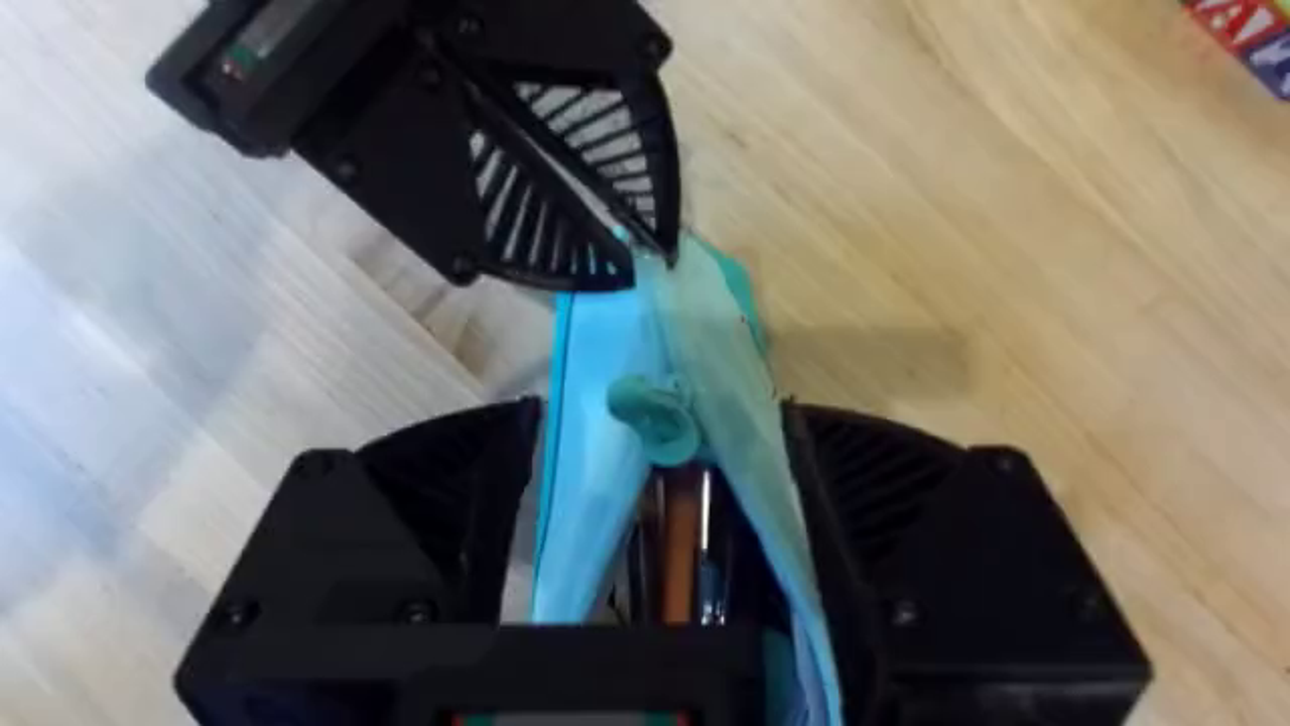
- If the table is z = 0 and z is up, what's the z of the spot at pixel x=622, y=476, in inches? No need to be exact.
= 4
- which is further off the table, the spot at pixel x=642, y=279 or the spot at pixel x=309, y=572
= spot at pixel x=309, y=572
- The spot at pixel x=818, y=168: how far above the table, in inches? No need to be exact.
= 0
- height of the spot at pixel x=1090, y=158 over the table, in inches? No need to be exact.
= 0
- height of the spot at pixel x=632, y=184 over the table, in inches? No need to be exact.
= 3
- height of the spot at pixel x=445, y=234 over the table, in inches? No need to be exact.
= 5
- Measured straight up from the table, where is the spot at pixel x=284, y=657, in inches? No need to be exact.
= 9
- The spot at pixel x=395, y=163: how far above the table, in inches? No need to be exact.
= 5
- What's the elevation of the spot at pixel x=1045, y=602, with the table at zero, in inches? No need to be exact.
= 8
